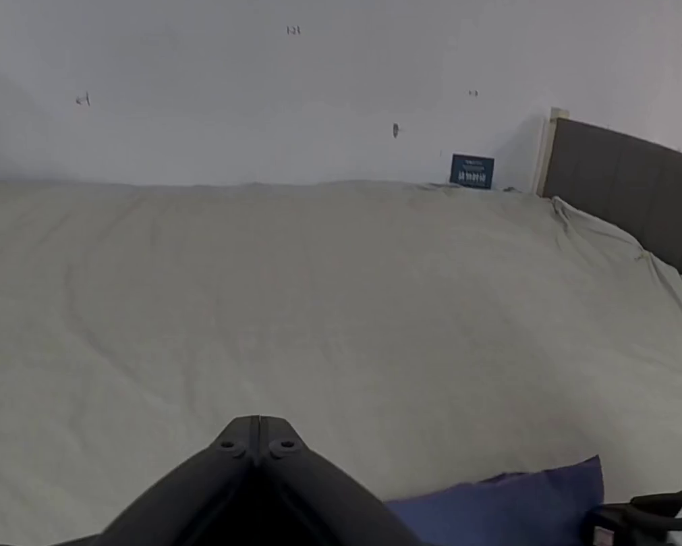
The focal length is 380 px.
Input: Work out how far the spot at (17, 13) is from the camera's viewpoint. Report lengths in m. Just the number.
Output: 0.687
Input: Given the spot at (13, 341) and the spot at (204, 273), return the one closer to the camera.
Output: spot at (13, 341)
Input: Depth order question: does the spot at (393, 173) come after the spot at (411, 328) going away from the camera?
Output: yes
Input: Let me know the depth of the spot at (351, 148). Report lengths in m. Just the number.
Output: 1.159
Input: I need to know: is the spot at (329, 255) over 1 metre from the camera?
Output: no
